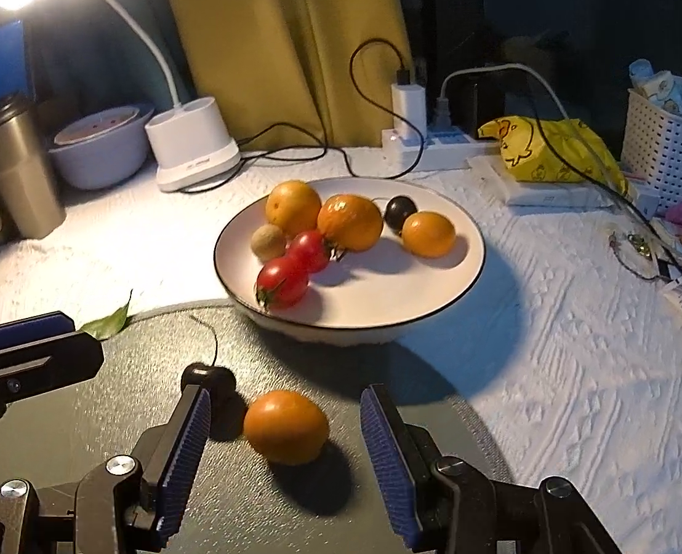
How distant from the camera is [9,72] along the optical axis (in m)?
0.324

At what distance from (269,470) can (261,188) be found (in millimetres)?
290

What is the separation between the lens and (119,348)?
0.701ft

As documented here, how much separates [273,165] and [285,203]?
0.595ft

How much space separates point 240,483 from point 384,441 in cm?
9.2

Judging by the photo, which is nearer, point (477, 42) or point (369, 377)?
point (369, 377)

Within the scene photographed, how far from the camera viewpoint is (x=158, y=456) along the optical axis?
7.3 cm

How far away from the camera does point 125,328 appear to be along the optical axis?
0.228m

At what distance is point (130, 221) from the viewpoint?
34.5cm

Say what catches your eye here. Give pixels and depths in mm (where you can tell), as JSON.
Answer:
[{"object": "dark cherry", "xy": [216, 380], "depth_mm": 172}, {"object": "green leaf", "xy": [108, 320], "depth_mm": 233}, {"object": "metal tumbler", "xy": [23, 168], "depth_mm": 283}, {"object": "white bowl", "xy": [468, 267]}, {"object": "small orange", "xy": [286, 425], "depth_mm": 143}]

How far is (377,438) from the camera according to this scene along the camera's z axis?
10.4 centimetres

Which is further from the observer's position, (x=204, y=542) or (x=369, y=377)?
(x=369, y=377)

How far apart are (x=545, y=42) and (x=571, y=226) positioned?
0.315 metres

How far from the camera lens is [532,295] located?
0.775ft

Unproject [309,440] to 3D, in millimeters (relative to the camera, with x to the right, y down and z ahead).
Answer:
(-11, 66, 144)

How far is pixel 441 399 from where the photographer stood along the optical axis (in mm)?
182

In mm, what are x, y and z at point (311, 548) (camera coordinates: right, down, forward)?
(-8, 112, 127)

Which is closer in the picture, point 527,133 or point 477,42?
point 527,133
